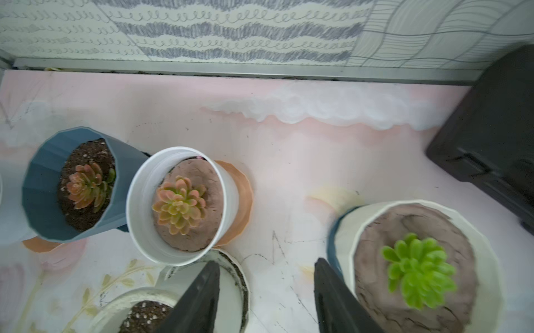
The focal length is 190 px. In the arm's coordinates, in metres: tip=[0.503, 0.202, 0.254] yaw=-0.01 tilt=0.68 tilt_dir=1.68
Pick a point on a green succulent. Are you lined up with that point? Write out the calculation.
Green succulent: pixel (420, 269)
Where the gripper would land, going straight down: (277, 224)
Offset right in the image ~ 0.136 m
Offset up in the image ~ -0.023 m
Image right, in the arm's axes = (cos(yaw), sin(yaw)) = (cos(-0.01), sin(-0.01)) = (1.000, -0.010)
Image up, in the arm's axes = (-sin(yaw), cos(yaw)) = (0.010, 1.000)
Move = offset right * image right + offset up * image up = 0.136 * (1.000, -0.010) + (-0.023) * (0.010, 1.000) = (0.136, -0.024) m
Target = tip + move = (0.503, 0.202) + (0.136, -0.024) = (0.639, 0.178) m
Distance to move = sqrt(0.136**2 + (-0.024)**2) = 0.138 m
Lined up (within 0.02 m)? 0.138 >= 0.02, so no
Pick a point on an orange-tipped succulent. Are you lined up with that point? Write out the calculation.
Orange-tipped succulent: pixel (180, 208)
Where the gripper would land, going straight down: (277, 224)
Offset right in the image ~ -0.113 m
Offset up in the image ~ 0.026 m
Image right, in the arm's axes = (cos(yaw), sin(yaw)) = (cos(-0.01), sin(-0.01)) = (1.000, -0.010)
Image up, in the arm's axes = (-sin(yaw), cos(yaw)) = (0.010, 1.000)
Move = offset right * image right + offset up * image up = -0.113 * (1.000, -0.010) + 0.026 * (0.010, 1.000) = (-0.113, 0.027) m
Target = tip + move = (0.503, 0.202) + (-0.113, 0.027) = (0.390, 0.229) m
Distance to move = sqrt((-0.113)**2 + 0.027**2) = 0.116 m
Lined up (within 0.02 m)? 0.116 >= 0.02, so no
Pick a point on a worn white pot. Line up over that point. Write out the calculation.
Worn white pot: pixel (154, 169)
Where the gripper would land, going straight down: (277, 224)
Offset right in the image ~ -0.159 m
Offset up in the image ~ 0.071 m
Image right, in the arm's axes = (cos(yaw), sin(yaw)) = (cos(-0.01), sin(-0.01)) = (1.000, -0.010)
Image up, in the arm's axes = (-sin(yaw), cos(yaw)) = (0.010, 1.000)
Move = offset right * image right + offset up * image up = -0.159 * (1.000, -0.010) + 0.071 * (0.010, 1.000) = (-0.158, 0.073) m
Target = tip + move = (0.503, 0.202) + (-0.158, 0.073) = (0.345, 0.275) m
Distance to move = sqrt((-0.158)**2 + 0.073**2) = 0.174 m
Lined up before the move (within 0.02 m)? 0.174 >= 0.02, so no
